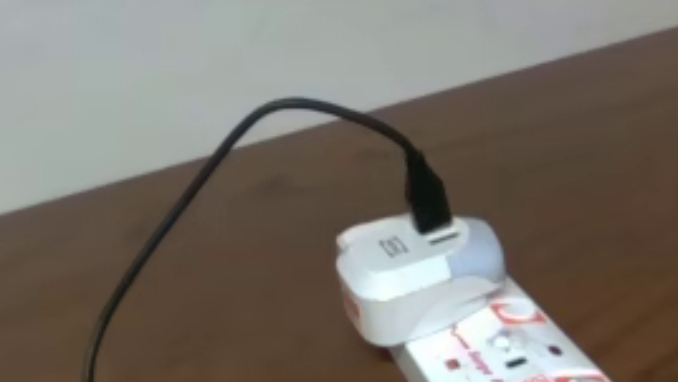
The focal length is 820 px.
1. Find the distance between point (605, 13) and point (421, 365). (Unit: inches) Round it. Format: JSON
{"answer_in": 17}
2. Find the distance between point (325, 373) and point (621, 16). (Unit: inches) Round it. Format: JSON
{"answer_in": 17}
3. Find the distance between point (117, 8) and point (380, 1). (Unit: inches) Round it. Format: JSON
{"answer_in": 7}
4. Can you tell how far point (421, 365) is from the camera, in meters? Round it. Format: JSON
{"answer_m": 0.33}
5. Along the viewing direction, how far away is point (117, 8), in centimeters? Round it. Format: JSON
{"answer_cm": 57}
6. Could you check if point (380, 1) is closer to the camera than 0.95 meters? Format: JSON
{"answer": true}
